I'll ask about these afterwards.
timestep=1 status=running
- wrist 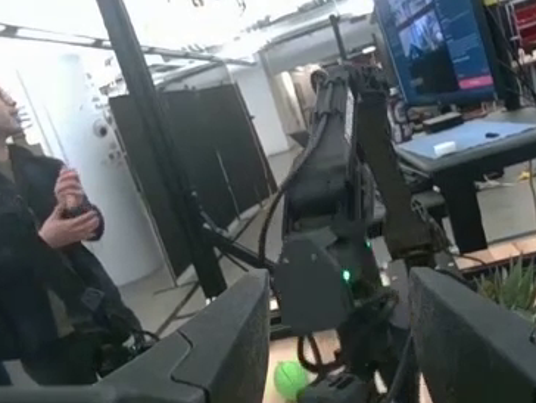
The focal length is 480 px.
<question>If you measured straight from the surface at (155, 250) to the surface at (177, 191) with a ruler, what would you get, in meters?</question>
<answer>3.922</answer>
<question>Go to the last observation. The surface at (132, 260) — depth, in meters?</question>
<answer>4.479</answer>
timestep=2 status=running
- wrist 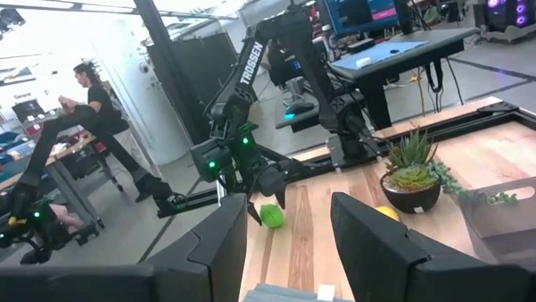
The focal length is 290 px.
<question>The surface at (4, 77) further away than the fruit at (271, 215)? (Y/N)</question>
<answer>Y.</answer>
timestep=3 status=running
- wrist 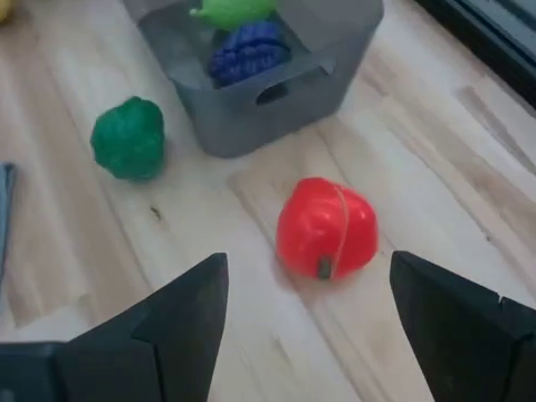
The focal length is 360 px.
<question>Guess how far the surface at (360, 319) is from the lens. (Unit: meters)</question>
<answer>0.220</answer>
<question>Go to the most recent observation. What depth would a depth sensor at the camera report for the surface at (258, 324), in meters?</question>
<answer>0.219</answer>
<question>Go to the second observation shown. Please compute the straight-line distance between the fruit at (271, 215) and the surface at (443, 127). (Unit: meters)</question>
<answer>0.496</answer>
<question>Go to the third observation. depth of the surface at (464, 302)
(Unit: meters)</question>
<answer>0.070</answer>
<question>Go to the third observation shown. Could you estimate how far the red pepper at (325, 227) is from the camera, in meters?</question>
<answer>0.192</answer>
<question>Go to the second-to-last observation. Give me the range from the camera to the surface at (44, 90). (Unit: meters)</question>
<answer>3.698</answer>
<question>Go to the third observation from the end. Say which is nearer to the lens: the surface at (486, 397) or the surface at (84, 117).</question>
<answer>surface at (486, 397)</answer>
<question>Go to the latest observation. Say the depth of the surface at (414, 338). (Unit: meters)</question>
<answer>0.090</answer>
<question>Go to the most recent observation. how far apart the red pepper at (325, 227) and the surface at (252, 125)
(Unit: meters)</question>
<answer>0.088</answer>
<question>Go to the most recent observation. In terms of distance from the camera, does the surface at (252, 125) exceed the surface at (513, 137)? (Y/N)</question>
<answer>N.</answer>
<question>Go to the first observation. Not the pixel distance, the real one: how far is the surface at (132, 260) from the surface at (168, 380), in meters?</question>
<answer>4.616</answer>
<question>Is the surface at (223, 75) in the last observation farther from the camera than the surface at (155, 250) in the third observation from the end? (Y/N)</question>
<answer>N.</answer>
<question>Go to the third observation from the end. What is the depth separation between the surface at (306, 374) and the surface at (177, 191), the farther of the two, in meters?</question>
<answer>0.157</answer>
